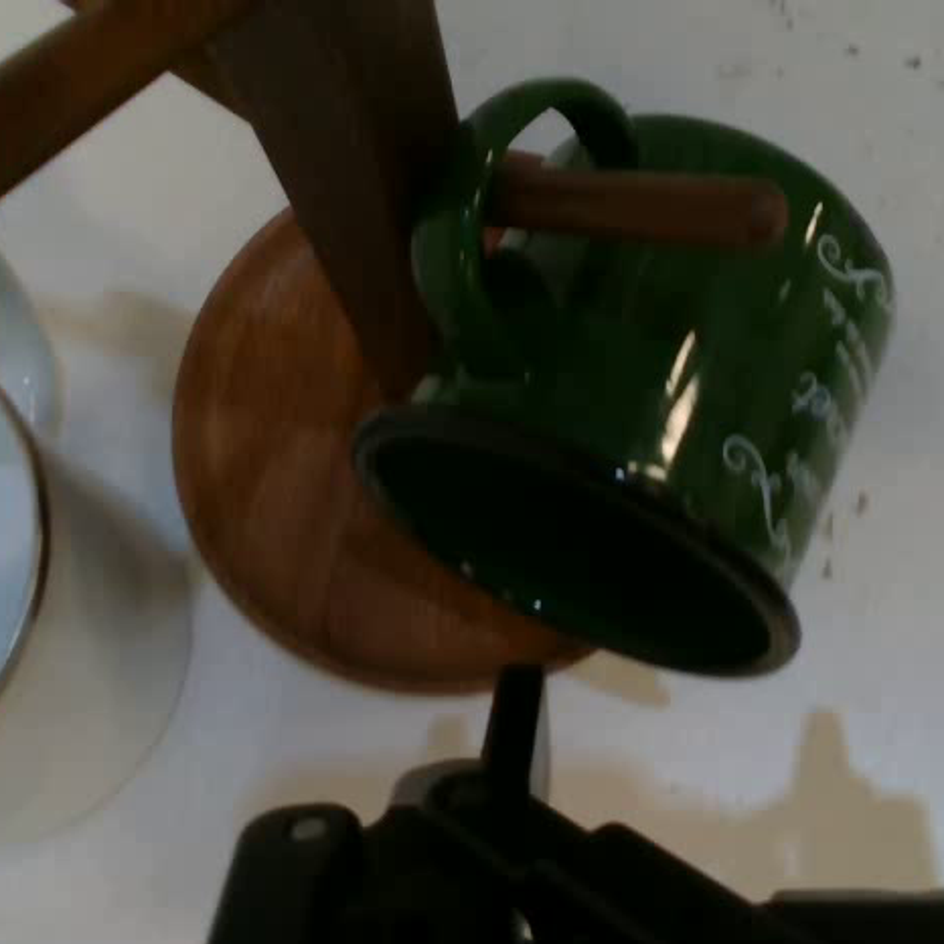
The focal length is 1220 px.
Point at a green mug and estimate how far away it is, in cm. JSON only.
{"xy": [618, 446], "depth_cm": 19.7}
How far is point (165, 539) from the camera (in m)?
0.334
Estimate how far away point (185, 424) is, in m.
0.326
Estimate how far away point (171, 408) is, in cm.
32.8
